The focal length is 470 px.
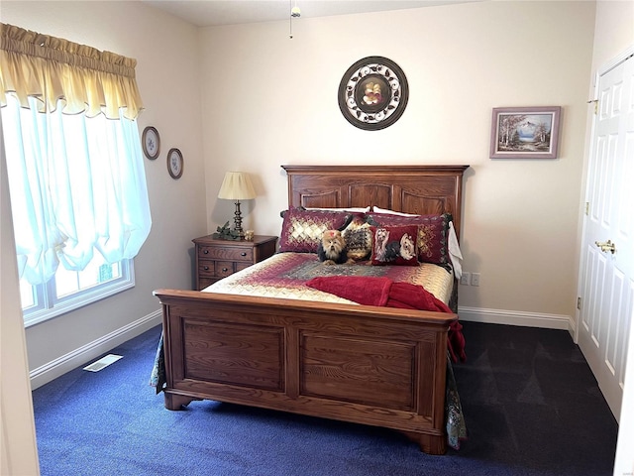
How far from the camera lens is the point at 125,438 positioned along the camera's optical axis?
7.89ft

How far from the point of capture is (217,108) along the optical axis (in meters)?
4.52

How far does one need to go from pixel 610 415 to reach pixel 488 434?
751mm

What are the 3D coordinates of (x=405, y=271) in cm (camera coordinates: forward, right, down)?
(322, 61, 23)

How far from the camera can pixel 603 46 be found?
3.24 m

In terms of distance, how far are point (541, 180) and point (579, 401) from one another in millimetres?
1773

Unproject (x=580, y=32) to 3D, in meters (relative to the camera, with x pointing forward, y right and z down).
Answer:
(3.54, 1.99, -1.55)

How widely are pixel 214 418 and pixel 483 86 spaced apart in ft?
10.4

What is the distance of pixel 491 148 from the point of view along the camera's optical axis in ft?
12.6

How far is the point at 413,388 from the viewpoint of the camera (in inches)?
89.5

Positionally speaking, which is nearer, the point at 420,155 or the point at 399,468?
the point at 399,468

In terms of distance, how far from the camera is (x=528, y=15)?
11.9ft

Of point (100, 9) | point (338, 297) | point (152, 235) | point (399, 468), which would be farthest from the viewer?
point (152, 235)

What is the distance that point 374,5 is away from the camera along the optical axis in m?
3.79

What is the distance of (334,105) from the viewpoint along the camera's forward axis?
13.7 feet

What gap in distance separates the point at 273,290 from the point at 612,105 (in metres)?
2.43

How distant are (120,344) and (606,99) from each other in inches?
154

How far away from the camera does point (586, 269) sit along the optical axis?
339cm

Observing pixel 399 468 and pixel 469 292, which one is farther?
pixel 469 292

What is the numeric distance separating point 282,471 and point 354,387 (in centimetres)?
52

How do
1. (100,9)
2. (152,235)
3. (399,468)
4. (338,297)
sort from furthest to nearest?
(152,235) → (100,9) → (338,297) → (399,468)

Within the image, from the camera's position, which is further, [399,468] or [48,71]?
[48,71]

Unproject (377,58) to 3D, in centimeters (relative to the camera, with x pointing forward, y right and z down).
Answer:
(400, 52, -154)
